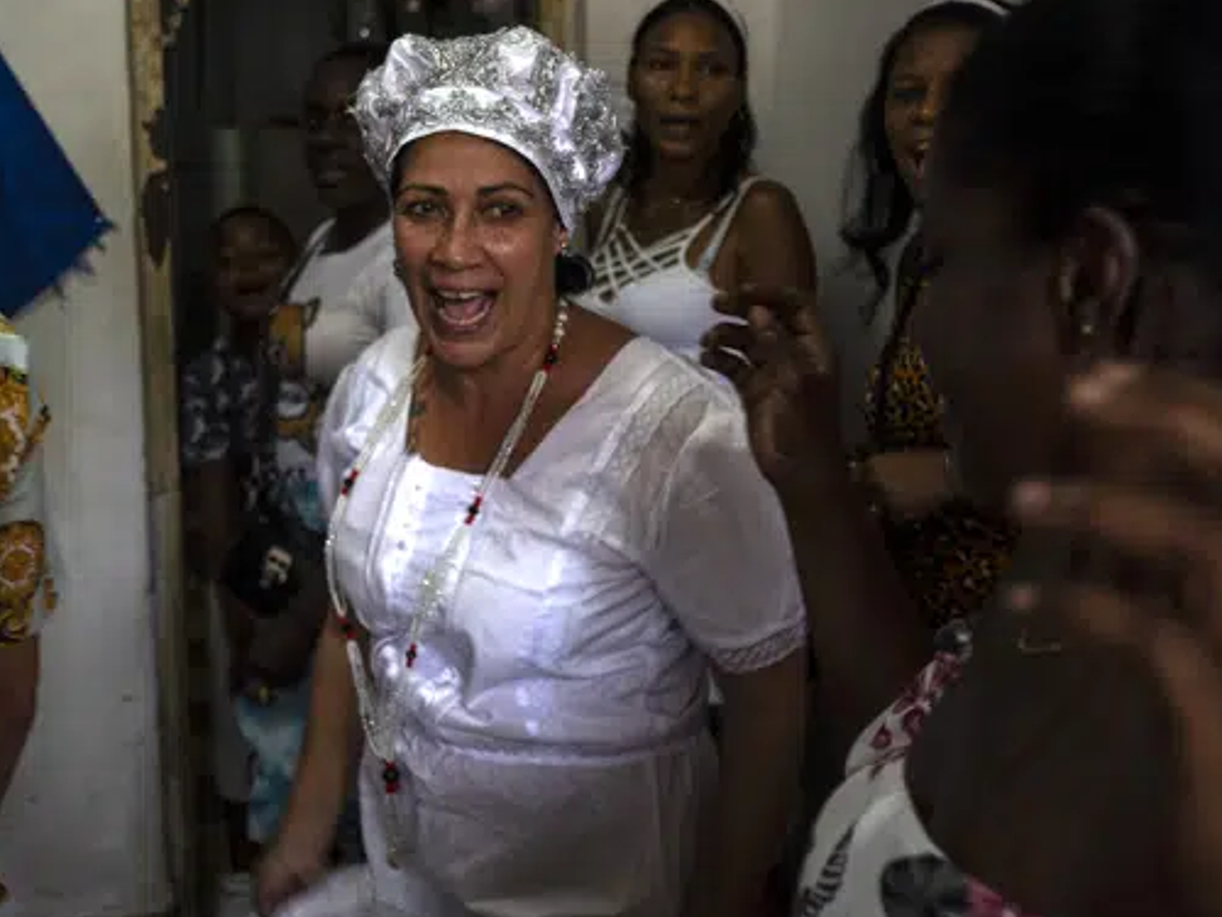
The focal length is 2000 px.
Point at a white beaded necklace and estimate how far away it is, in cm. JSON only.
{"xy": [428, 588], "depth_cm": 182.6}
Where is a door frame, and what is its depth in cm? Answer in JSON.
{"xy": [152, 167], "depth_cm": 294.8}
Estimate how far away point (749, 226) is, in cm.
266.0
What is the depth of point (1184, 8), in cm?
109.1
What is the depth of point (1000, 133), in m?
1.153
